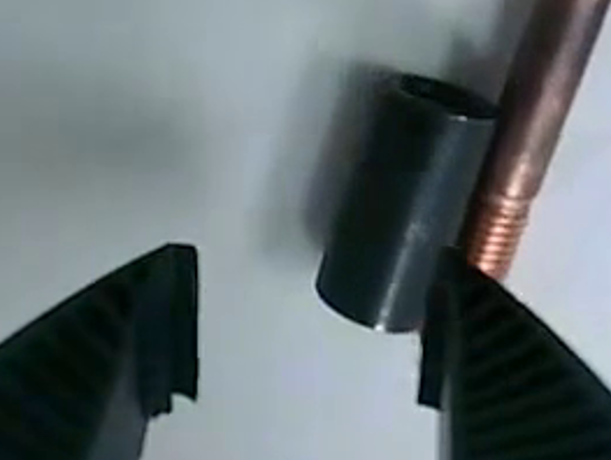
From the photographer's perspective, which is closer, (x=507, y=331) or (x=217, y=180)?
(x=507, y=331)

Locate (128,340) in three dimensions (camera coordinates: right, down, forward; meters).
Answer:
(-0.020, 0.012, 0.119)

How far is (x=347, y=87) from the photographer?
0.15m

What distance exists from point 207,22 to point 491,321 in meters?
0.06

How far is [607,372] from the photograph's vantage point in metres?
0.17

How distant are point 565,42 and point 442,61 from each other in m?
0.02

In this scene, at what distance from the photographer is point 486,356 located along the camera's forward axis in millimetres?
117

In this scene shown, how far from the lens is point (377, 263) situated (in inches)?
5.77

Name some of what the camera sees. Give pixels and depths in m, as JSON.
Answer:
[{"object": "sleeve", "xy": [407, 200], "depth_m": 0.143}, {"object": "bolt", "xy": [558, 54], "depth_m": 0.142}]

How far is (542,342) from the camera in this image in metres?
0.12

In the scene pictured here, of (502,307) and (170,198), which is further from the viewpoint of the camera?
(170,198)

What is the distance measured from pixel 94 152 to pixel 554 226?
2.76 inches

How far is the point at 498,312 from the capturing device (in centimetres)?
12.6

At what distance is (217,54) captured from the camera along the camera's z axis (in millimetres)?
149

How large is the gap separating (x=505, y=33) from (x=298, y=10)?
0.03 meters

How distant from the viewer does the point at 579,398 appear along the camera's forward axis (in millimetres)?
108

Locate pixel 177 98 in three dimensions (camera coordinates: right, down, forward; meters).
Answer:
(-0.019, -0.019, 0.151)

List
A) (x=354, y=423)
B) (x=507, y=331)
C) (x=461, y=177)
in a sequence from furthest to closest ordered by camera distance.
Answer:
(x=354, y=423) > (x=461, y=177) > (x=507, y=331)
